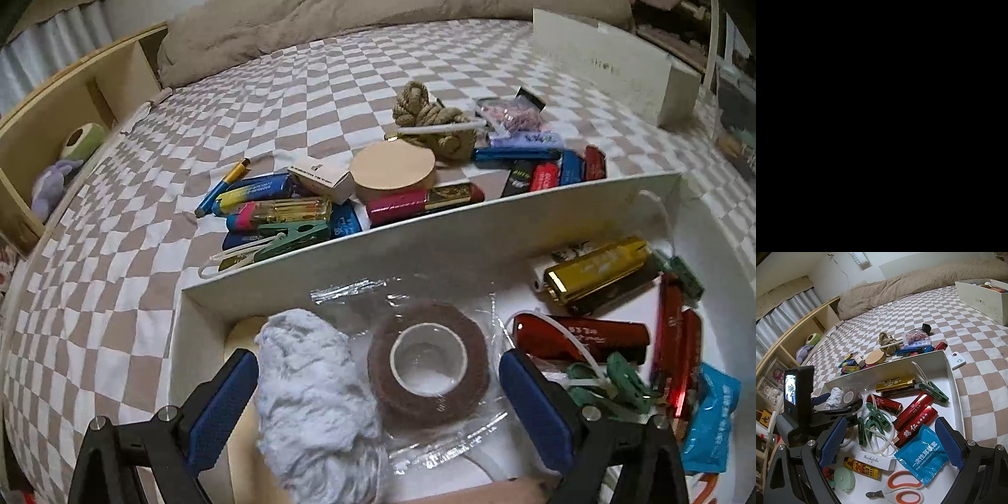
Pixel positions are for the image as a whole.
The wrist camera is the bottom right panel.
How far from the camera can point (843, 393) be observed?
0.900 ft

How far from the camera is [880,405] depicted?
0.709 ft

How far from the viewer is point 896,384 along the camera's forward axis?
21.8 centimetres

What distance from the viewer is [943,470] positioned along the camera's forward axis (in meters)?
0.110

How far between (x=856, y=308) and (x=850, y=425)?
3.696 ft

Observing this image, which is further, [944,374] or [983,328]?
[983,328]

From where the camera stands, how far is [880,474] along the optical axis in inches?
5.56

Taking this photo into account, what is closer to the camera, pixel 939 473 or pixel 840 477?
pixel 939 473

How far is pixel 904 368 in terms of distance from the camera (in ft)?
0.721

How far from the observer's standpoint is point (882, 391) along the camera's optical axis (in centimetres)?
23.0

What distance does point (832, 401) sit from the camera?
0.250 m

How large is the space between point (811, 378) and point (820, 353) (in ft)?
2.343

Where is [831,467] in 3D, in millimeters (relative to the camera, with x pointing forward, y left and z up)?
(190, 116, -191)

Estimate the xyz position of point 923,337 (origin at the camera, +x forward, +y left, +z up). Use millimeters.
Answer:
(309, -115, 117)

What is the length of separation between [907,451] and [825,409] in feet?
0.649

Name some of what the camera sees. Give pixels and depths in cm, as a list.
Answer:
- blue sachet [927,455]: 12.1 cm
- beige duvet [910,286]: 78.2 cm
- wooden shelf [793,345]: 84.7 cm
- white open box [952,376]: 14.3 cm
- white remote [956,361]: 20.9 cm
- gold lighter [896,383]: 21.9 cm

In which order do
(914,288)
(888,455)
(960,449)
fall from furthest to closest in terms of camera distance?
(914,288)
(888,455)
(960,449)

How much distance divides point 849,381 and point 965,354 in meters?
0.276
